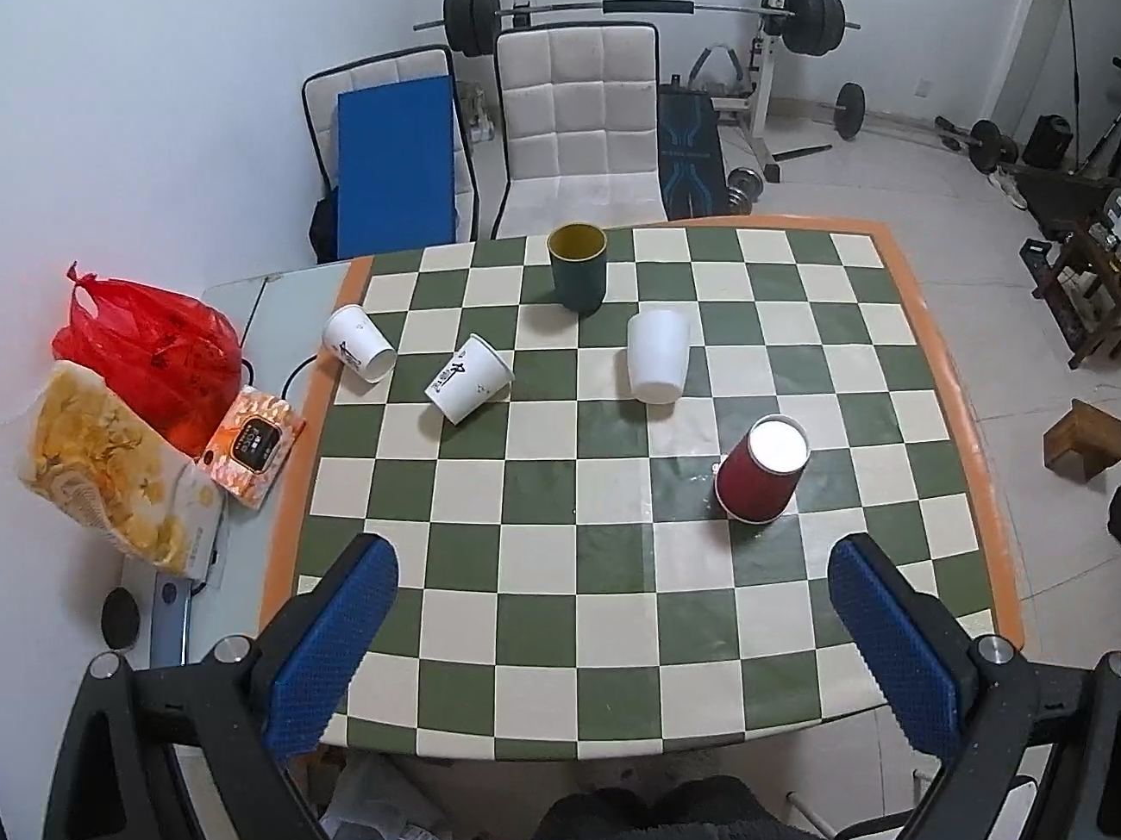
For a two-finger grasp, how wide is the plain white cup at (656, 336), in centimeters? 6.9cm
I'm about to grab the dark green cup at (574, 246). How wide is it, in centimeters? 6.6cm
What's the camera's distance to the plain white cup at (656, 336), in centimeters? 58.7cm
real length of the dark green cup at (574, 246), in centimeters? 11.5cm
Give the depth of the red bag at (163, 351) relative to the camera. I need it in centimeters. 50.4cm
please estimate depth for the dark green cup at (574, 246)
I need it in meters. 0.649m
